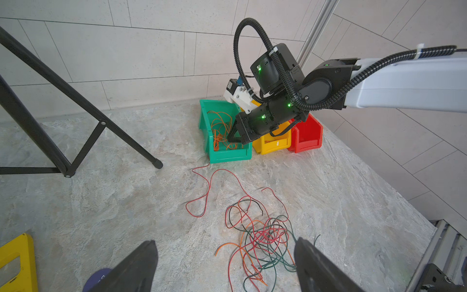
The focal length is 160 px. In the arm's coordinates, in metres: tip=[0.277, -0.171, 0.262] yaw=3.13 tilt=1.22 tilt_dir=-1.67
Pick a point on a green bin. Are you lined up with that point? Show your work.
Green bin: at (227, 156)
Where the gripper would land if it went straight down: (194, 288)
Error right in the image ~ 0.049 m
Error up in the image ~ 0.256 m
Image right, in the arm's axes = (cos(yaw), sin(yaw)) = (cos(3.13), sin(3.13)) = (-1.000, 0.012)
Image up, in the arm's axes = (-sin(yaw), cos(yaw)) = (-0.012, -1.000)
Move = error right * image right + error up * image up = 0.049 * (-1.000, 0.012) + 0.256 * (-0.012, -1.000) = (-0.052, -0.255) m
Goal = tip + move = (0.277, -0.171) + (-0.052, -0.255) = (0.225, -0.426) m
Distance to move = sqrt((-0.052)**2 + (-0.255)**2) = 0.260 m
Lined up (within 0.02 m)? 0.260 >= 0.02, so no
